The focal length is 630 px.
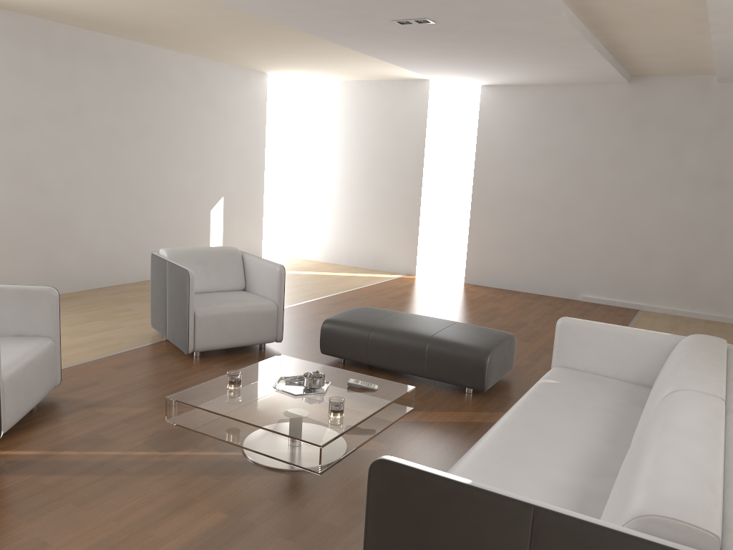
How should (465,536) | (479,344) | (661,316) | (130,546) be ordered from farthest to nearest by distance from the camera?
(661,316), (479,344), (130,546), (465,536)

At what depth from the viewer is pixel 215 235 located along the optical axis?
26.8 feet

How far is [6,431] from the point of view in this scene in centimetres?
308

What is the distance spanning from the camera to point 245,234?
8.68 meters

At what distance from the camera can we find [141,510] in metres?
2.60

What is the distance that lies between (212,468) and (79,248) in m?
4.27

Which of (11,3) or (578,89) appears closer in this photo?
(11,3)

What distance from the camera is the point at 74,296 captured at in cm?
630

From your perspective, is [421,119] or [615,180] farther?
[421,119]

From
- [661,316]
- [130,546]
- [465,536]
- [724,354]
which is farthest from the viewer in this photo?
[661,316]

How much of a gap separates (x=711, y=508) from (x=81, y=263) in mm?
6288

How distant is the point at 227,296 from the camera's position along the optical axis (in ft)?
16.2

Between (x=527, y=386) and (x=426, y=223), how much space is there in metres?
4.59

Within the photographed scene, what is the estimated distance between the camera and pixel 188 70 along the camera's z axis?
7.41 meters

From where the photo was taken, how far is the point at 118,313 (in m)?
5.74

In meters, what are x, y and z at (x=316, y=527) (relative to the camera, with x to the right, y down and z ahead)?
(-0.20, 1.02, 2.56)

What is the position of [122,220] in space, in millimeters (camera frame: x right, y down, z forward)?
(-2643, -594, 6884)

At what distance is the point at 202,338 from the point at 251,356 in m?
0.40

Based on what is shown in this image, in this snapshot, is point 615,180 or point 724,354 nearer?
point 724,354

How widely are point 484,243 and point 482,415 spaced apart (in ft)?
14.9

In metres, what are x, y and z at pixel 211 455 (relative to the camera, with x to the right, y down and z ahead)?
(-0.76, 0.89, 3.12)

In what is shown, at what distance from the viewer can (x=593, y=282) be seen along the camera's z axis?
752 centimetres

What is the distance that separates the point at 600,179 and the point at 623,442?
5.28 metres
